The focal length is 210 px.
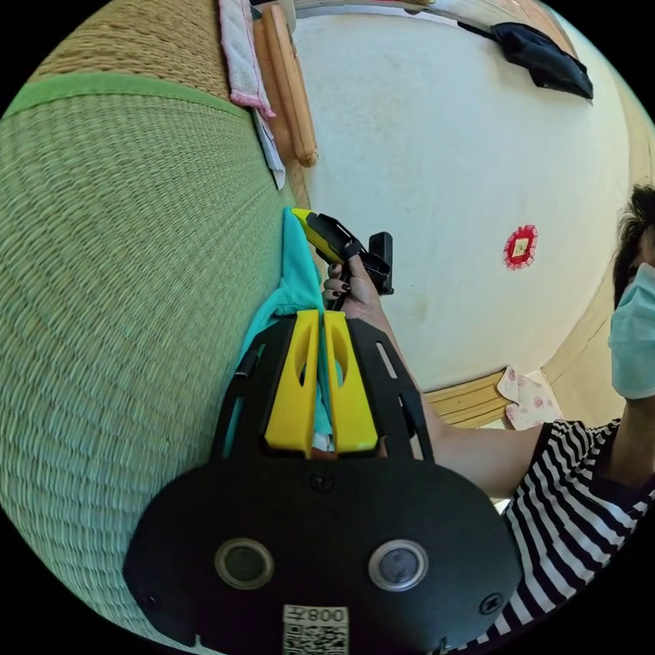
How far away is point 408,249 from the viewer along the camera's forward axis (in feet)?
4.04

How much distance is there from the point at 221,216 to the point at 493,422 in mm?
3367

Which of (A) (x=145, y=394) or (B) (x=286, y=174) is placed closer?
(A) (x=145, y=394)

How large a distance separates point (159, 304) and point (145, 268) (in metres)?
0.02

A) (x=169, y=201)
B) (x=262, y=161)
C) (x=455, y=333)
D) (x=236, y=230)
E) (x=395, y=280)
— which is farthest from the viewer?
(x=455, y=333)

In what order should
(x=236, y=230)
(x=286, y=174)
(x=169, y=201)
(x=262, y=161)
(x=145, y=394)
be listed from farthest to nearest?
(x=286, y=174), (x=262, y=161), (x=236, y=230), (x=169, y=201), (x=145, y=394)

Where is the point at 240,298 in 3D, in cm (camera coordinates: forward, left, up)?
(22.6, 9.7, 3.2)

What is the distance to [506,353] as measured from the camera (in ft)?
7.52

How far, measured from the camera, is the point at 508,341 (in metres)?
2.07

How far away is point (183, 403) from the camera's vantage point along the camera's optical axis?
116 mm

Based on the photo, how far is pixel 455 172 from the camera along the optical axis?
863 mm

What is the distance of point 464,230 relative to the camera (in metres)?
1.12

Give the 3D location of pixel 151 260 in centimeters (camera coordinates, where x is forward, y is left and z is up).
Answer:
(10.0, 10.8, 4.0)

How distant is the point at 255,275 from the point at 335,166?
3.141 ft

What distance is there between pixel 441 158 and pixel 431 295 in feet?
3.17

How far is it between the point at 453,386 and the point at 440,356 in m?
0.96

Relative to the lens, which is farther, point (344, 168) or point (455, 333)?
point (455, 333)

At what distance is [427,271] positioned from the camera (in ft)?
4.44

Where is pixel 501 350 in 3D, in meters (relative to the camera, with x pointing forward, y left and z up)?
(2.218, -2.244, -0.315)

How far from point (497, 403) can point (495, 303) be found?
5.543 feet

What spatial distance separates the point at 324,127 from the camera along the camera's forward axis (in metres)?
0.74

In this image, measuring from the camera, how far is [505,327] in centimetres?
186.9
